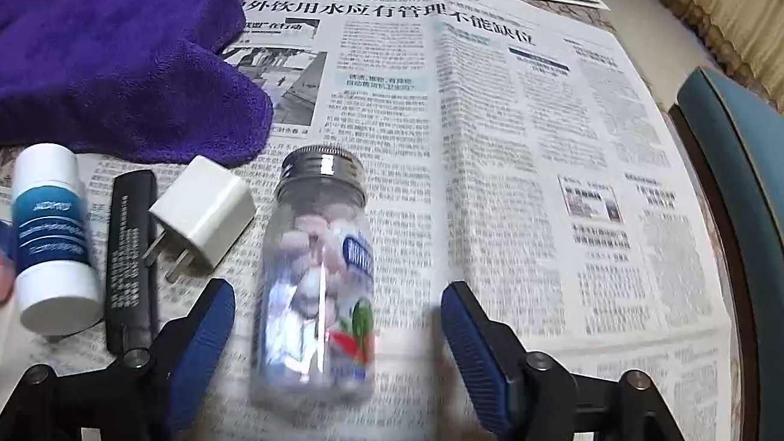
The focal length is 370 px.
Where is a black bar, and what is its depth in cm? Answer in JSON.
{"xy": [131, 256], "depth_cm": 12.2}
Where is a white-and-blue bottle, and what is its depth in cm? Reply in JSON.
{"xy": [50, 238], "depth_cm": 10.2}
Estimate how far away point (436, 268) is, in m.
0.14
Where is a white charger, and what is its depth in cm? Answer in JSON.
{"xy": [202, 220], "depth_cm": 11.6}
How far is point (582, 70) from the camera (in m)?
0.21
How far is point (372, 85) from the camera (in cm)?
18.7
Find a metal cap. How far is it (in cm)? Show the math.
Location: (321, 163)
Endpoints: (282, 168), (364, 176)
Span in the image = √((364 − 282)² + (176 − 168)²) = 82 px
True span ≈ 2.9 cm
Depth = focal length × true span ÷ span in the image = 370 × 2.9 ÷ 82 = 13.1 cm
